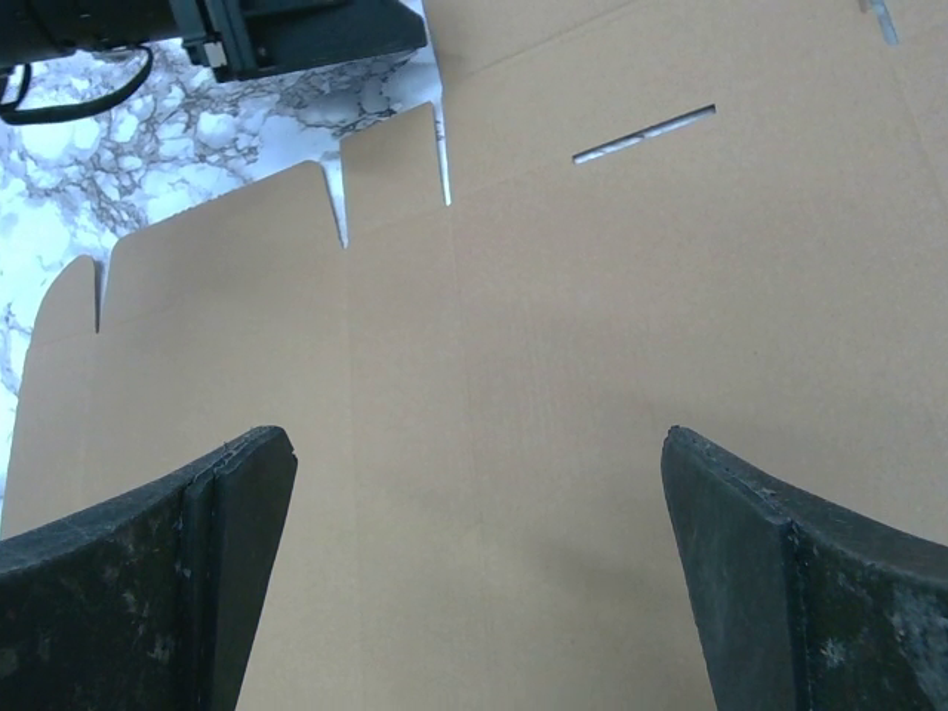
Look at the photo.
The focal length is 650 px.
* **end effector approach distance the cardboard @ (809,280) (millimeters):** 83
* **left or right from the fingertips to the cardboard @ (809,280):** right
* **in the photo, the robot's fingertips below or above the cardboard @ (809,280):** below
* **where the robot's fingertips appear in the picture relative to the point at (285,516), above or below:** above
